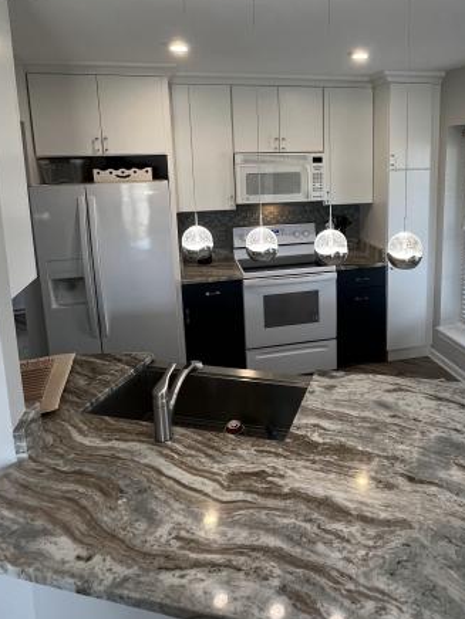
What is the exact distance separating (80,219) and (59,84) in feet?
3.12

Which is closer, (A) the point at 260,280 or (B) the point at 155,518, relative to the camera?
(B) the point at 155,518

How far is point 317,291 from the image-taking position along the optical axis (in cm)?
349

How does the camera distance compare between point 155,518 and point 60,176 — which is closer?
point 155,518

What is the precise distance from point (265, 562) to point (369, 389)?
0.83m

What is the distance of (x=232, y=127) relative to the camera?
3369 mm

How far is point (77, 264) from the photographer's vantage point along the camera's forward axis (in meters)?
3.12

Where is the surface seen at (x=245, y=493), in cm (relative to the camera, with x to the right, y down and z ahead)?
(5, 48, 134)

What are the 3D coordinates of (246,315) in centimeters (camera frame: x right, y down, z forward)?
(13, 2, 347)

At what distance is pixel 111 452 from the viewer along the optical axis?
5.23 ft

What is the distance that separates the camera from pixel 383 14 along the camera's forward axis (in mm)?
1767

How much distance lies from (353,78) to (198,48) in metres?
1.49

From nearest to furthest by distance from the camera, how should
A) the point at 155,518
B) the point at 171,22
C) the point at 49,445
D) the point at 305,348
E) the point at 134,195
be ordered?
the point at 155,518, the point at 49,445, the point at 171,22, the point at 134,195, the point at 305,348

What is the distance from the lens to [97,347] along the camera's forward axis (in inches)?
129

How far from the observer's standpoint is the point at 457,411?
1.57 meters

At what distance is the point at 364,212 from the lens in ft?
12.7

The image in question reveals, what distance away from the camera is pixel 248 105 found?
333 centimetres

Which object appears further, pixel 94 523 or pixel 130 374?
pixel 130 374

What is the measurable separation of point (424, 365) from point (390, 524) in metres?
2.89

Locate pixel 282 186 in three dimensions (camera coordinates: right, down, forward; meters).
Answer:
(0.41, -1.00, 3.49)

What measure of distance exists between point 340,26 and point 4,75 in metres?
1.48

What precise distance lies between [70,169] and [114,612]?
2.76m

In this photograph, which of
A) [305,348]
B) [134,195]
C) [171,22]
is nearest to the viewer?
[171,22]
